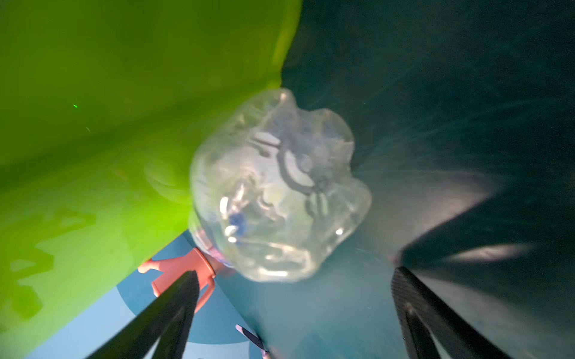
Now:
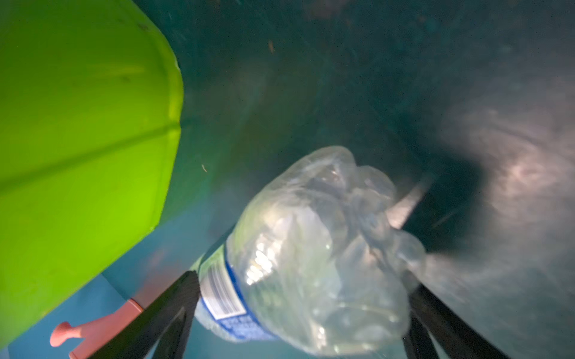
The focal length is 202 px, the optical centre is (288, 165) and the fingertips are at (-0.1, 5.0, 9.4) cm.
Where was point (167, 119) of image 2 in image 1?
[269, 65]
